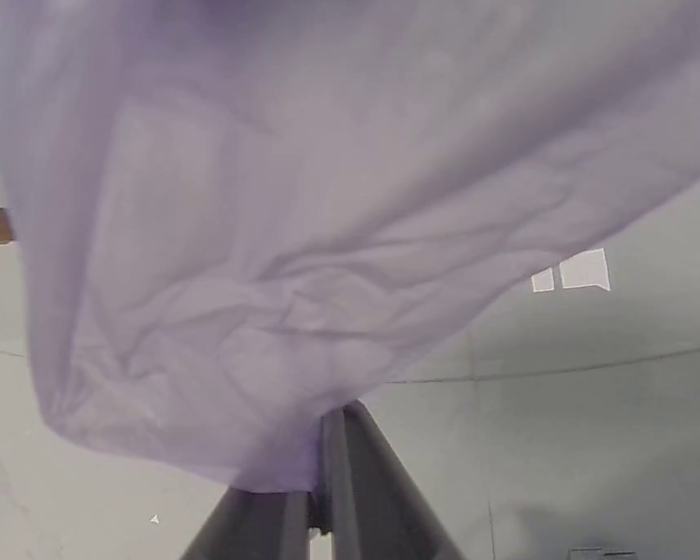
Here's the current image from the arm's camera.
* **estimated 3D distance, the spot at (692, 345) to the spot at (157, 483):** 24 inches.
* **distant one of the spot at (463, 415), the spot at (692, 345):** The spot at (463, 415).
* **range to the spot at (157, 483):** 21 inches.
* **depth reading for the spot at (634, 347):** 10 inches.
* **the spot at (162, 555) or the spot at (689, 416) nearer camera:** The spot at (689, 416).
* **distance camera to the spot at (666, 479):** 11 inches.
